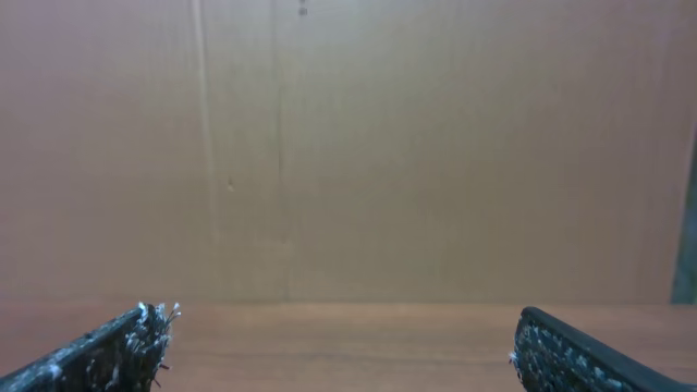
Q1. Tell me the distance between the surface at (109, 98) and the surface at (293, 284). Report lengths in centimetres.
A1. 48.6 centimetres

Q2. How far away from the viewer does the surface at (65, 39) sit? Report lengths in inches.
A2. 25.0 inches

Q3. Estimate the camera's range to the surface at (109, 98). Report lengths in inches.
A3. 25.5 inches

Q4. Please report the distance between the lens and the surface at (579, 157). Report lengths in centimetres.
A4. 58.0 centimetres

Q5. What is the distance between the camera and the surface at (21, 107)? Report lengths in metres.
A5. 0.666 metres

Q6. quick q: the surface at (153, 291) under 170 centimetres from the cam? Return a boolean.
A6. true

